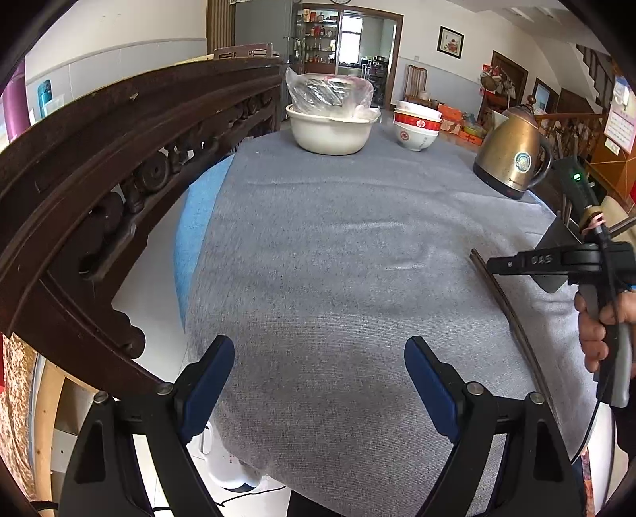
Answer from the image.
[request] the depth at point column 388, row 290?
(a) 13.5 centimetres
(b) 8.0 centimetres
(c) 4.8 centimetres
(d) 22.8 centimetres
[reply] d
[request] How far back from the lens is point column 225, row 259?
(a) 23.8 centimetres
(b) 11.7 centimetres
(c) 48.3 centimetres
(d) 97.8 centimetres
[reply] a
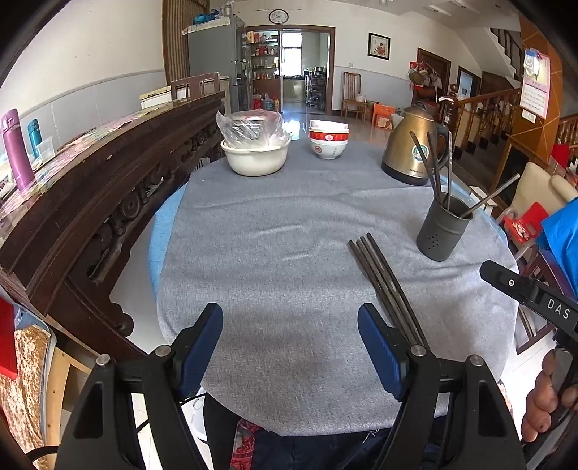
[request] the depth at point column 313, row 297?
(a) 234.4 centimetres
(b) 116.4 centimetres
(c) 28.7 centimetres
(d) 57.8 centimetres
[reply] c
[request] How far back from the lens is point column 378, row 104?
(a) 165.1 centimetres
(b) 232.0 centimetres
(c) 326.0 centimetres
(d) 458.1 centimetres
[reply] c
